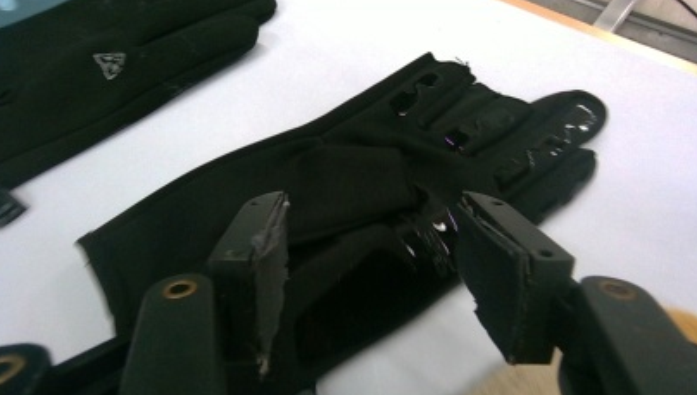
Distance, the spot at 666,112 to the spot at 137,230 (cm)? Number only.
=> 24.7
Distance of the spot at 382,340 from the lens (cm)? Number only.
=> 13.2
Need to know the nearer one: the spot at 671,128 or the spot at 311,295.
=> spot at 311,295
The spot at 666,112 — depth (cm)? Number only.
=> 18.6
